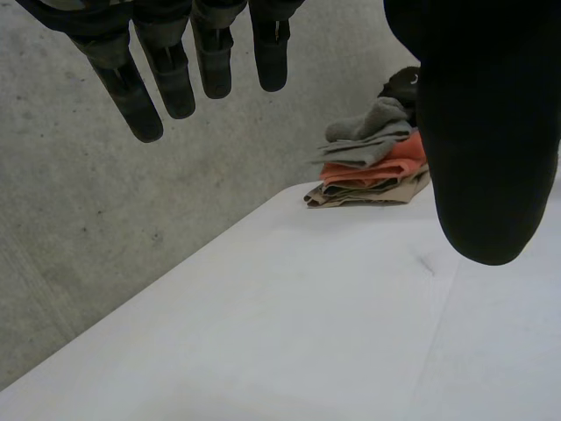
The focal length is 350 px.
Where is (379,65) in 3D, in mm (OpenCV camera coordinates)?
(465, -700, 1616)

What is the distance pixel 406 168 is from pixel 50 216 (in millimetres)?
589

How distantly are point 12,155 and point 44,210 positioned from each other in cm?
9.4

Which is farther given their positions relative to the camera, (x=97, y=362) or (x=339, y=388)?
(x=97, y=362)

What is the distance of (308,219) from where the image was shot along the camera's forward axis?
2.221 ft

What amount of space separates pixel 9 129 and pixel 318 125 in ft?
2.857

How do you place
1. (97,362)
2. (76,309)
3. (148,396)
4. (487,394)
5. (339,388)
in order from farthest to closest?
(76,309)
(97,362)
(148,396)
(339,388)
(487,394)

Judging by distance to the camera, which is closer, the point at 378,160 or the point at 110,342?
the point at 110,342

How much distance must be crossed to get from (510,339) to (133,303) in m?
0.574

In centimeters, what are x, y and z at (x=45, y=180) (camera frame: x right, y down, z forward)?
(-38.4, -5.4, 55.5)

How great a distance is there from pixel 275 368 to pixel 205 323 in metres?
0.160

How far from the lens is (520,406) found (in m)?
0.220

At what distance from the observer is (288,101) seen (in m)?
1.064

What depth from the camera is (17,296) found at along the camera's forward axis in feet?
1.694

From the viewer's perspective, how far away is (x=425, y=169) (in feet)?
2.001

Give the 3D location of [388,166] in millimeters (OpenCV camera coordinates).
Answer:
(184, -81, 589)

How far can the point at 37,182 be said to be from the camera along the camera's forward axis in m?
0.546

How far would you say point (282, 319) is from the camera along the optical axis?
1.324 ft

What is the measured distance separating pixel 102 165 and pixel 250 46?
547 mm

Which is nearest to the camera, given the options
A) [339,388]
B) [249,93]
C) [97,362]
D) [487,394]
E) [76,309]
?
[487,394]

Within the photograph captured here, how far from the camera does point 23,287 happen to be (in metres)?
0.523

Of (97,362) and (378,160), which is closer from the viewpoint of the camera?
(97,362)

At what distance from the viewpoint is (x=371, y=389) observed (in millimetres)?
272
